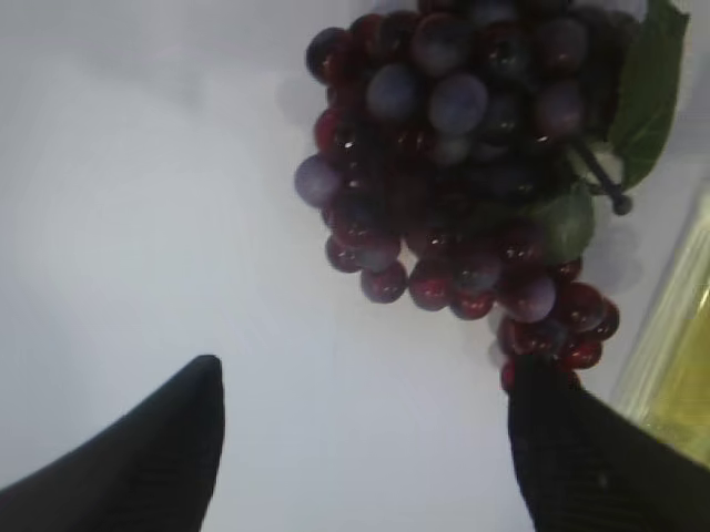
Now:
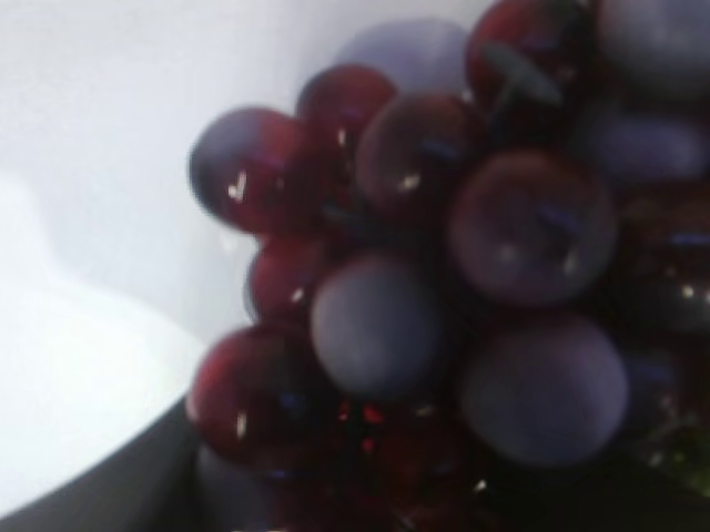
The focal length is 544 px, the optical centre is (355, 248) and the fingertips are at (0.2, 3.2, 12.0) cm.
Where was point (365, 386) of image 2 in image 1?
[386, 113]
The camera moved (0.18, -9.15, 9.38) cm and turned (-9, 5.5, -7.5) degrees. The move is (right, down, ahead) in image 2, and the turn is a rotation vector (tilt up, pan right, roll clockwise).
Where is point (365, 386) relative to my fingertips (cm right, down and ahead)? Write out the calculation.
Same point in image 1: (386, 113)
Lens distortion: small
Without the rotation = (386, 113) rotated by (9, -5.5, 7.5) degrees = (358, 21)
Parallax in y = 21 - 386 = -365 px
Pixels from centre = 21 - 248 = -227 px
Depth = (focal length · move down - pixels from centre · move ahead) / parallax = (544 · (-9.15) - (-227) · 9.38) / (-365) = (-4977.6 - (-2129.26)) / (-365) = -2848.34 / (-365) = 7.8 cm
Right of the camera = (x - centre x) · depth / focal length = (365 - 355) · 7.8 / 544 = 0.1 cm
Down from the camera = (y - centre y) · depth / focal length = (386 - 248) · 7.8 / 544 = 2.0 cm
Offset = (right, down, depth) - fingertips = (0.1, 2.0, 7.8) - (0.2, 3.2, 12.0) = (-0.1, -1.2, -4.2) cm
Is that point where the fingertips would close? no
